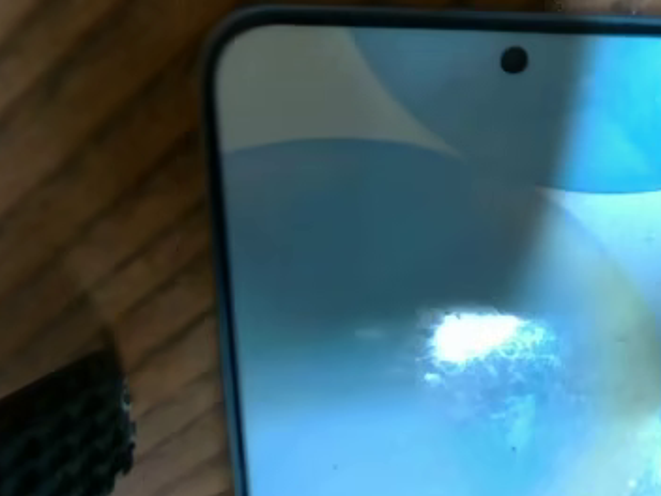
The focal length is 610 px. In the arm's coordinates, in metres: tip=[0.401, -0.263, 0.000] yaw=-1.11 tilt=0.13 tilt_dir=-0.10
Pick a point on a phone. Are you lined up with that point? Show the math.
Phone: pixel (496, 171)
Where the gripper would land: (410, 382)
Gap right in the picture: about 0.012 m
Gap up in the picture: about 0.034 m
Picture right, in the arm's axes = (cos(yaw), sin(yaw)) = (cos(-1.11), sin(-1.11)) = (0.445, -0.896)
Picture up, in the arm's axes = (-sin(yaw), cos(yaw)) = (0.896, 0.445)
Move = gap right * picture right + gap up * picture up = 0.012 * (0.445, -0.896) + 0.034 * (0.896, 0.445) = (0.036, 0.004) m
Goal = tip + move = (0.401, -0.263) + (0.036, 0.004) = (0.437, -0.259) m
Distance to move = sqrt(0.036^2 + 0.004^2) = 0.036 m
Lined up (within 0.02 m)? 0.036 >= 0.02, so no
